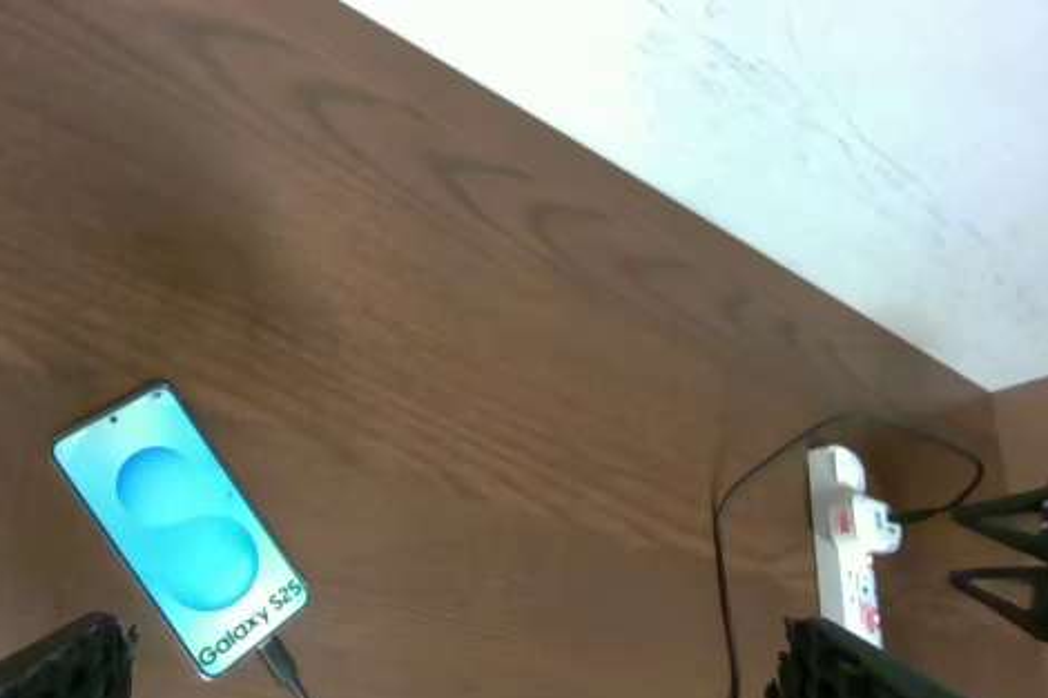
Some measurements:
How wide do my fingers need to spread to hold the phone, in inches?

2.6

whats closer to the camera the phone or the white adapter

phone

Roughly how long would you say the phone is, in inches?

5.7

